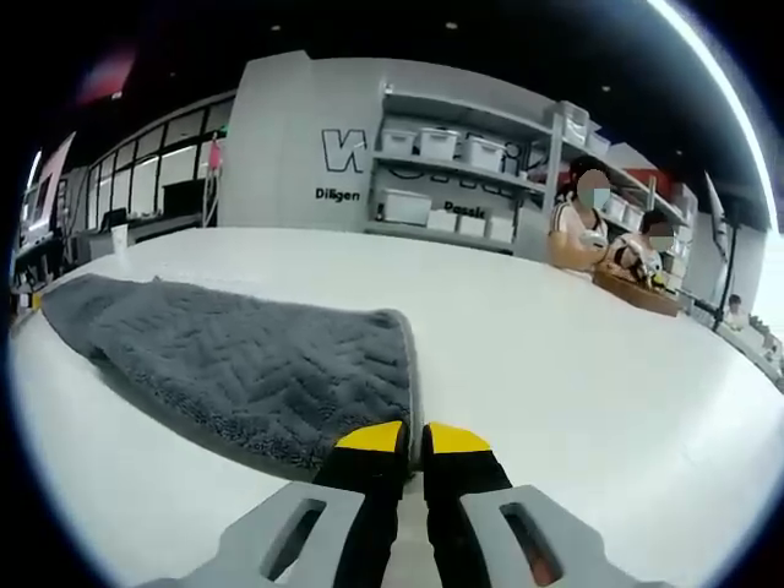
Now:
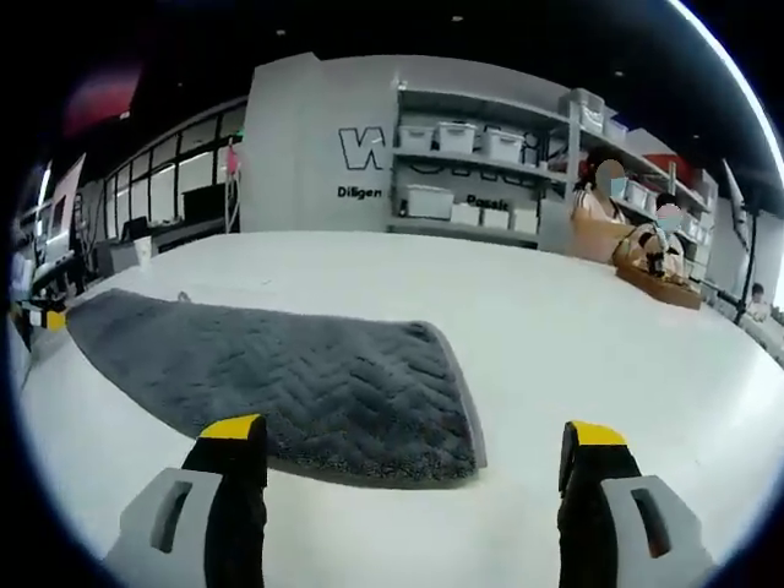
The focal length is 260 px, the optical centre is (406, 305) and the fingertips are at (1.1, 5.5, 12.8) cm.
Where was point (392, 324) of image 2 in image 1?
[356, 313]
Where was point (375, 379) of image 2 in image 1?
[323, 363]
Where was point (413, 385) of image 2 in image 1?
[363, 374]
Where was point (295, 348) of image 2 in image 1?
[252, 330]
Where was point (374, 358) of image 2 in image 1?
[328, 344]
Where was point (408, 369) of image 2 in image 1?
[362, 359]
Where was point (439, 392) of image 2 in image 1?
[389, 382]
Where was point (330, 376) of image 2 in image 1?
[277, 359]
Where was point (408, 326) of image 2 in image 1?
[372, 315]
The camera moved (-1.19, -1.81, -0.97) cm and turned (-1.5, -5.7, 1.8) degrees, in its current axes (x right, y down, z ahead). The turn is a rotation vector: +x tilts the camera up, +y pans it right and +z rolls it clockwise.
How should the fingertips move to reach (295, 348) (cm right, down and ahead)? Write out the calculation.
Match in image 1: (252, 330)
Lens distortion: large, but it has little effect on this depth
Corrected for the turn = (252, 330) rotated by (1.5, 5.7, -1.8) degrees = (286, 326)
Disparity in y = 326 - 348 = -22 px
Pixels from centre = 326 - 305 = 21 px
Depth = (focal length · move down - pixels from centre · move ahead) / disparity = (260 · (-1.81) - 21 · (-0.97)) / (-22) = (-470.6 - (-20.37)) / (-22) = -450.23 / (-22) = 20.5 cm
Right of the camera ≈ -9.5 cm
Down from the camera ≈ 3.7 cm
Offset = (right, down, depth) - fingertips = (-9.5, 3.7, 20.5) - (1.1, 5.5, 12.8) = (-10.6, -1.8, 7.7) cm
Between the fingers? no
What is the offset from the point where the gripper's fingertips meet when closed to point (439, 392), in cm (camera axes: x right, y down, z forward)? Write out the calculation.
Match in image 1: (389, 382)
Lens distortion: too large to triangulate
Depth by eye ≈ 16.9 cm
Right of the camera ≈ 2.2 cm
Down from the camera ≈ 6.0 cm
Offset = (right, down, depth) - fingertips = (2.2, 6.0, 16.9) - (1.1, 5.5, 12.8) = (1.1, 0.5, 4.1) cm
Between the fingers? no
